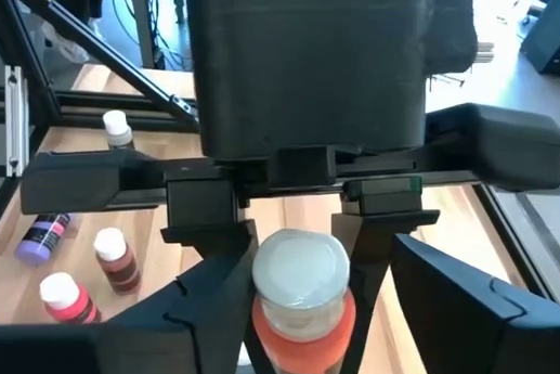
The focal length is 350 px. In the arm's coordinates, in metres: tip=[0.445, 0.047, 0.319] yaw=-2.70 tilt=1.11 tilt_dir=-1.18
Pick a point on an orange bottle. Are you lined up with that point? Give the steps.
Orange bottle: pixel (301, 307)
Where the gripper would land if lowered straight down: (331, 251)
Offset right in the image ≈ -0.009 m
Offset up in the image ≈ -0.020 m
Image right, in the arm's axes = (cos(yaw), sin(yaw)) = (cos(-2.70), sin(-2.70)) = (-0.904, -0.427)
Image up, in the arm's axes = (-sin(yaw), cos(yaw)) = (0.427, -0.904)
Move = offset right * image right + offset up * image up = -0.009 * (-0.904, -0.427) + (-0.020) * (0.427, -0.904) = (0.000, 0.022) m
New position = tip + move = (0.445, 0.047) + (0.000, 0.022) = (0.445, 0.069) m
Length of the move = sqrt(0.000^2 + 0.022^2) = 0.022 m
Lined up (within 0.02 m)? 0.022 >= 0.02, so no
